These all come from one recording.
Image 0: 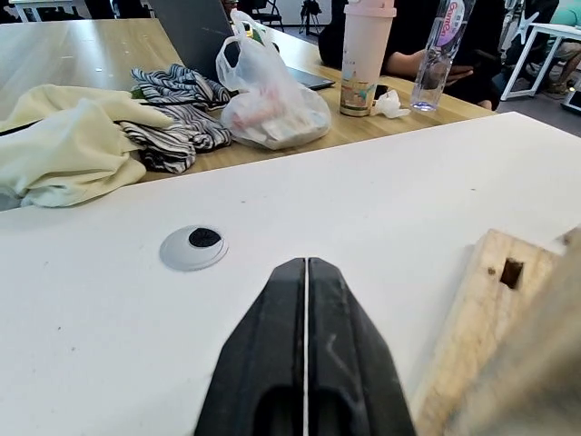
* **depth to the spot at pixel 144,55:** 733 mm
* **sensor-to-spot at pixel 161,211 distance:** 284 mm
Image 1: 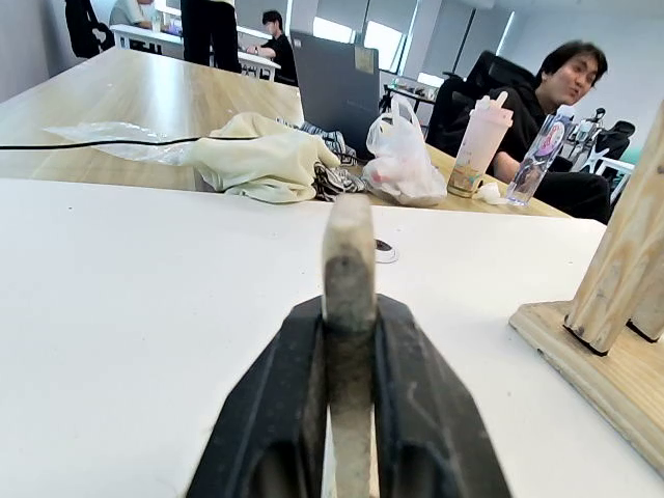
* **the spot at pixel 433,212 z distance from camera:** 510 mm
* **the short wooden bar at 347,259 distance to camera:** 69 mm
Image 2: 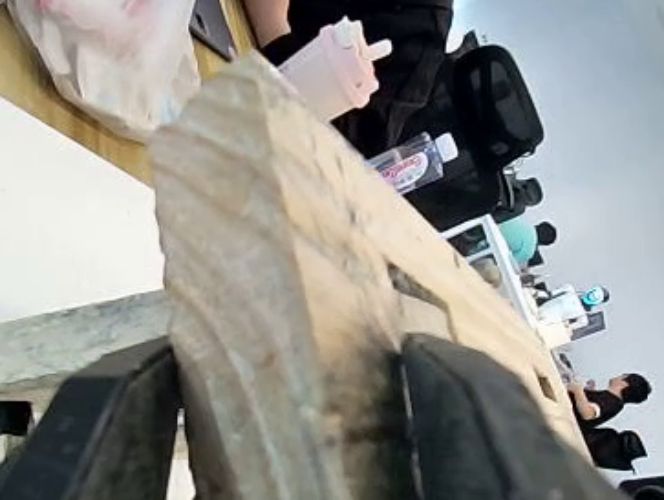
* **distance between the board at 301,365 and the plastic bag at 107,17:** 413 mm
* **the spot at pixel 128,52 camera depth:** 429 mm
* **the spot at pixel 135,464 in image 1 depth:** 146 mm
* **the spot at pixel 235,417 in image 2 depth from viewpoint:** 82 mm
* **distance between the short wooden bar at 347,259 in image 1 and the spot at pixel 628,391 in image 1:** 276 mm
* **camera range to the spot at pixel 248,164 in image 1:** 390 mm
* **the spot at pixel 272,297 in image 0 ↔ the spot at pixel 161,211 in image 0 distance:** 254 mm
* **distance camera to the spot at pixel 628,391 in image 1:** 227 mm
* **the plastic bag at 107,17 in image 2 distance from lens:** 410 mm
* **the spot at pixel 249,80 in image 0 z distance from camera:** 405 mm
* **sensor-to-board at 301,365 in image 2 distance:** 81 mm
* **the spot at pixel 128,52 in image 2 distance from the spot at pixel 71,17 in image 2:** 45 mm
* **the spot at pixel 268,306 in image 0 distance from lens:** 70 mm
